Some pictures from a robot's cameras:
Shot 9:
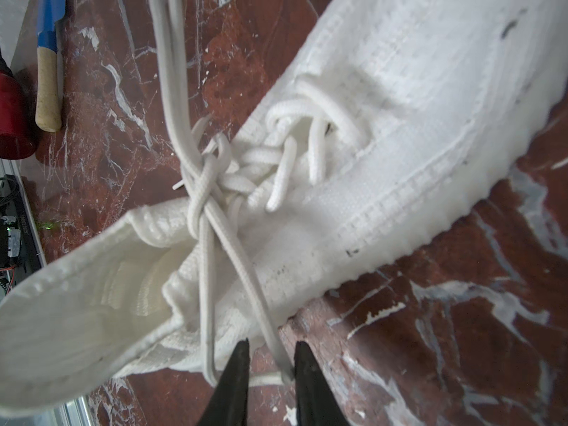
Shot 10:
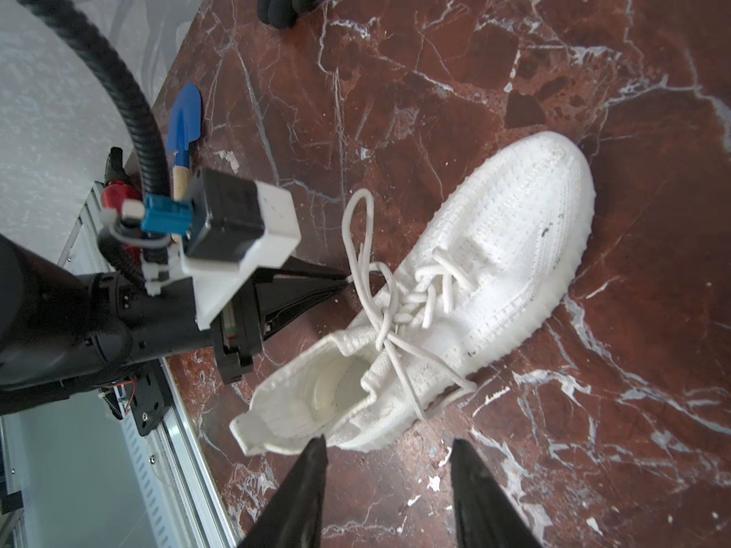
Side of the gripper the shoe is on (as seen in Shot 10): right
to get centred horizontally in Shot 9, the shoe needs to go left.
